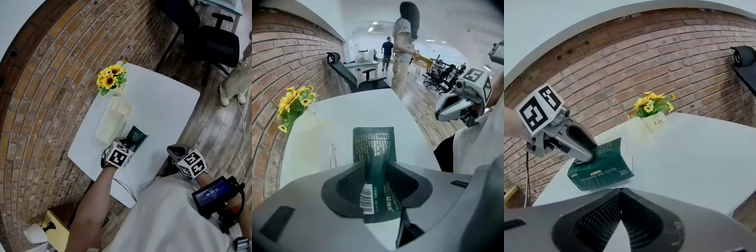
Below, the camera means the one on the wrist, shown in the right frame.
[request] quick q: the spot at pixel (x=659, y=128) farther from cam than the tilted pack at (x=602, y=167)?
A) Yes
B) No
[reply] A
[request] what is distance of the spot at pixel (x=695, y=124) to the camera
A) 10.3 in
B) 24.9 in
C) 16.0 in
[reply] C
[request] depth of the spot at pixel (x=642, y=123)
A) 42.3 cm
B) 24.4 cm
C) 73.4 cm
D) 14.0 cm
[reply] A
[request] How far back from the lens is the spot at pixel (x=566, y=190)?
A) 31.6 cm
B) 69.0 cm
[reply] A
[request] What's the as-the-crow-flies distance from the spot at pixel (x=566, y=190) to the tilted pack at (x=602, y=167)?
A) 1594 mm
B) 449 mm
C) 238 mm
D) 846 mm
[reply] C
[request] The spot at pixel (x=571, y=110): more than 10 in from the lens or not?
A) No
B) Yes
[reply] B
